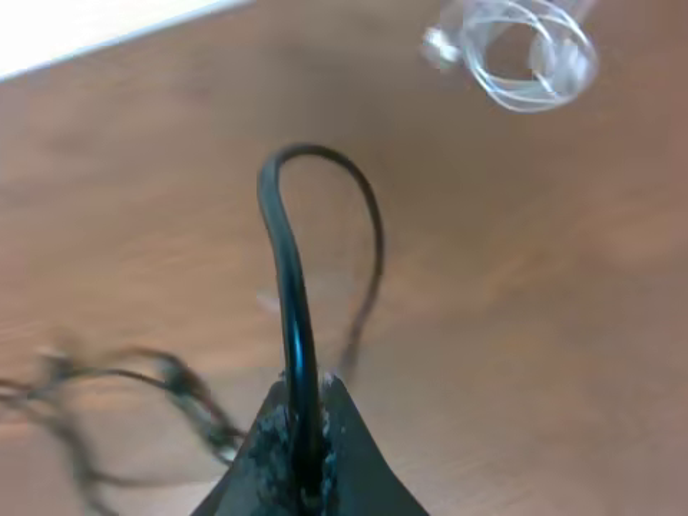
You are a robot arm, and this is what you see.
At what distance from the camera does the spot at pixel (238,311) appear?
15.0 in

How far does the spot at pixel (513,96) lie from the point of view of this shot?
16.5 in

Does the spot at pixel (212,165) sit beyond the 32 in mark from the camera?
no

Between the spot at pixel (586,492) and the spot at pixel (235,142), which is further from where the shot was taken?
the spot at pixel (235,142)

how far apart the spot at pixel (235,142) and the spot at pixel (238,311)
6.1 in

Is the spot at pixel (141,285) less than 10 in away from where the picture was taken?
no

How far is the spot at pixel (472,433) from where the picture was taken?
14.0 in

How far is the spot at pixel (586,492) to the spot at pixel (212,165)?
15.3 in

